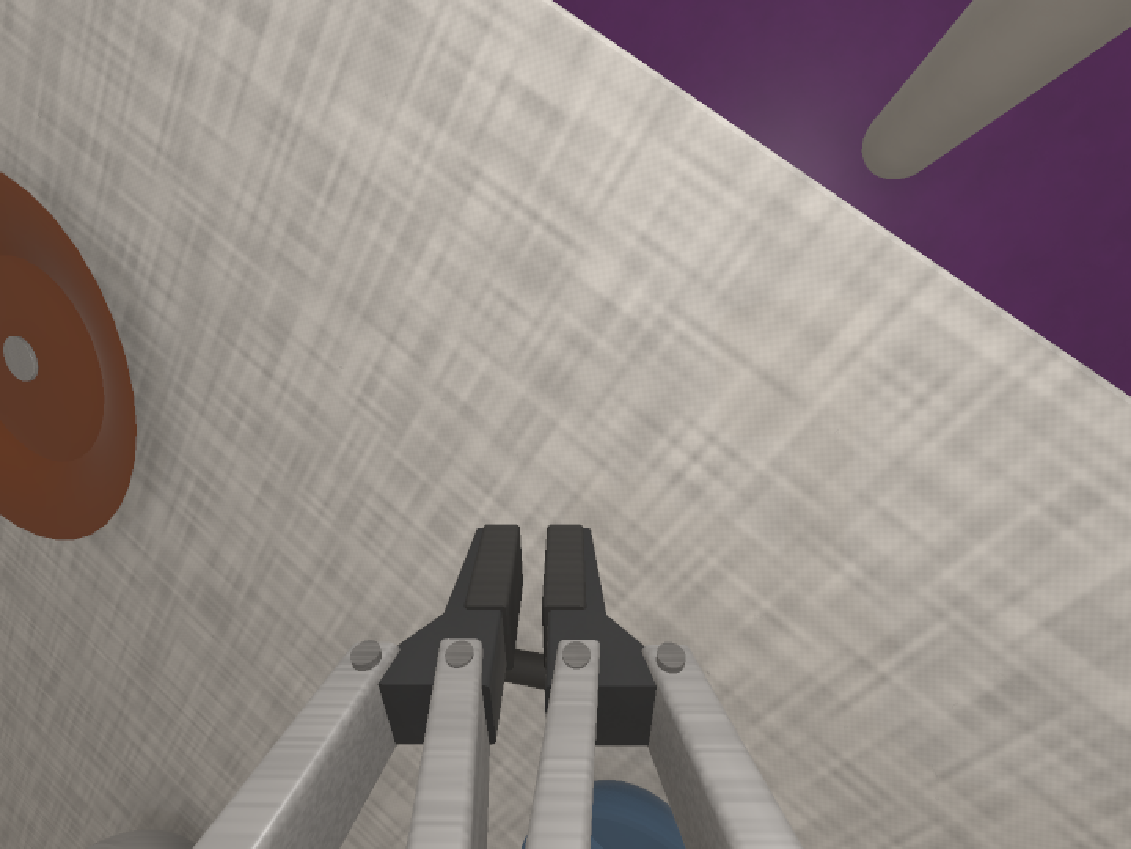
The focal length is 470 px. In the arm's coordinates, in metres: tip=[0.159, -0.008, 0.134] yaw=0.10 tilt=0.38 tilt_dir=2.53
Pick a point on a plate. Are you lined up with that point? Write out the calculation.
Plate: pixel (71, 389)
Where the gripper would land: (601, 465)
Error right in the image ≈ -0.287 m
Error up in the image ≈ 0.015 m
Image right, in the arm's axes = (cos(yaw), sin(yaw)) = (cos(0.10), sin(0.10)) = (0.995, 0.100)
Image up, in the arm's axes = (-sin(yaw), cos(yaw)) = (-0.100, 0.995)
Move = error right × image right + error up × image up = -0.287 × (0.995, 0.100) + 0.015 × (-0.100, 0.995) = (-0.287, -0.014) m
Goal = tip + move = (0.159, -0.008) + (-0.287, -0.014) = (-0.128, -0.022) m
Distance to move = √((-0.287)² + (-0.014)²) = 0.287 m
Lined up (within 0.02 m)? 0.287 ≥ 0.02, so no
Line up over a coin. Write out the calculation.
Coin: pixel (21, 359)
Where the gripper would land: (601, 465)
Error right in the image ≈ -0.319 m
Error up in the image ≈ 0.030 m
Image right, in the arm's axes = (cos(yaw), sin(yaw)) = (cos(0.10), sin(0.10)) = (0.995, 0.100)
Image up, in the arm's axes = (-sin(yaw), cos(yaw)) = (-0.100, 0.995)
Move = error right × image right + error up × image up = -0.319 × (0.995, 0.100) + 0.030 × (-0.100, 0.995) = (-0.320, -0.002) m
Goal = tip + move = (0.159, -0.008) + (-0.320, -0.002) = (-0.161, -0.010) m
Distance to move = √((-0.320)² + (-0.002)²) = 0.320 m
Already lined up (within 0.02 m)? 0.320 ≥ 0.02, so no
